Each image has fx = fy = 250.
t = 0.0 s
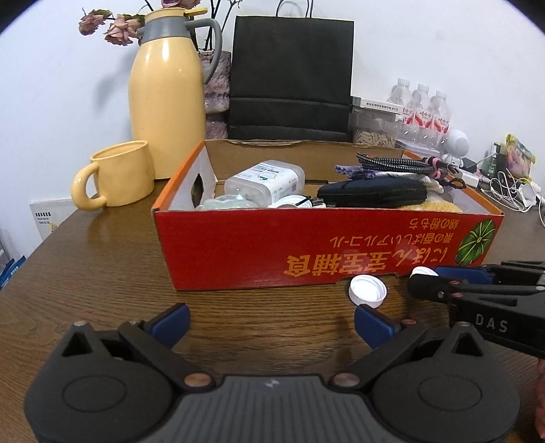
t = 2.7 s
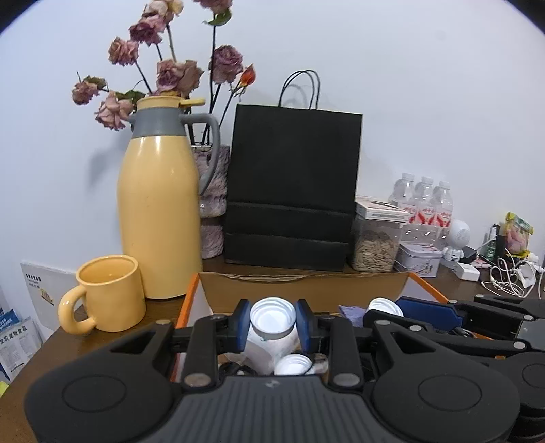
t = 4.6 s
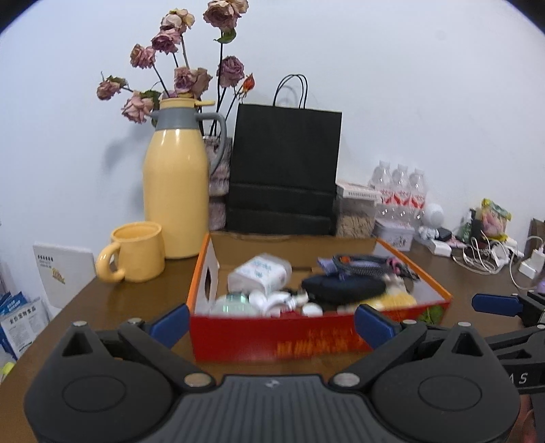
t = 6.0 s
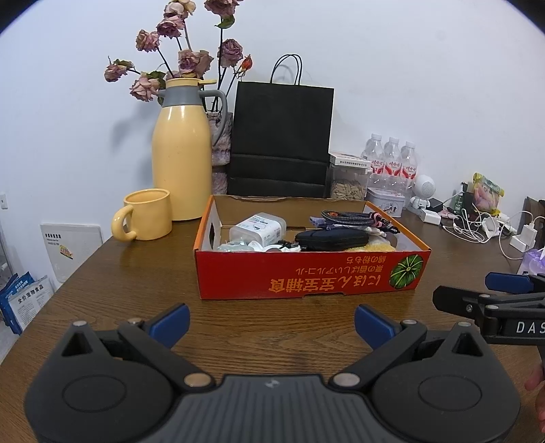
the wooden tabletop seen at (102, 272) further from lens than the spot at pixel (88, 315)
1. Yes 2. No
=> 1
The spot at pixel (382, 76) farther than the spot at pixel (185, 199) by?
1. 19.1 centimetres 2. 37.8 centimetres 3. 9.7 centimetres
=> 3
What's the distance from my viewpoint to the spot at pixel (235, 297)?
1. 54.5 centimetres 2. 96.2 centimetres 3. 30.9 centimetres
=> 3
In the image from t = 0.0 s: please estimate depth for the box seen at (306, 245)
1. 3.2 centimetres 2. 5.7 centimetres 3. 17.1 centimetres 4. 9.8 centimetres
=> 3
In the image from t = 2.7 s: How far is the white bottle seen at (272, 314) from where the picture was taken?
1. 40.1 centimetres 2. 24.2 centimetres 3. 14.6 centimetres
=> 3
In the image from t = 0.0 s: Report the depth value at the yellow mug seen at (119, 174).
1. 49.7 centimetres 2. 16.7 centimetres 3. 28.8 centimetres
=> 3
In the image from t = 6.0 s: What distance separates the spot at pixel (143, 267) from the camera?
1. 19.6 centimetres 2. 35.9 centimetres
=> 2
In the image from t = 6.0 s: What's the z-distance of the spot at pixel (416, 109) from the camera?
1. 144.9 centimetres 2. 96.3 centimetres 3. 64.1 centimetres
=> 3
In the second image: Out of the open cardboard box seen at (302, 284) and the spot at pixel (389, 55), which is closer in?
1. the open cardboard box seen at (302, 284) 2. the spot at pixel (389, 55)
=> 1
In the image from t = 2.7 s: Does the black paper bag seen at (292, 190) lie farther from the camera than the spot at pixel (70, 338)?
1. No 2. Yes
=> 2
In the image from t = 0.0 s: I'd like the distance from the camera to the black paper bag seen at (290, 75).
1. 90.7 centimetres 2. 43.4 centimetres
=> 2
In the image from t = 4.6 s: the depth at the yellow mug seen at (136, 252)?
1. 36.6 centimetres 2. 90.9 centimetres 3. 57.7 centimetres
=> 1
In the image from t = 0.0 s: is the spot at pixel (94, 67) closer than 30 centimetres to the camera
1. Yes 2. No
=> 2
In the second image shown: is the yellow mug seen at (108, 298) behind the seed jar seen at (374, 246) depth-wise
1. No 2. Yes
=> 1
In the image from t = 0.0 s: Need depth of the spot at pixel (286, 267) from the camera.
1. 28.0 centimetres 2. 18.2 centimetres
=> 2
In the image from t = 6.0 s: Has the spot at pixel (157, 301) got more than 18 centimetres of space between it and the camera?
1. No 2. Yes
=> 2
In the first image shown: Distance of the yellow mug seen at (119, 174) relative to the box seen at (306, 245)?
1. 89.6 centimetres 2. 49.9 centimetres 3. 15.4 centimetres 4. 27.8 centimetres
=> 4
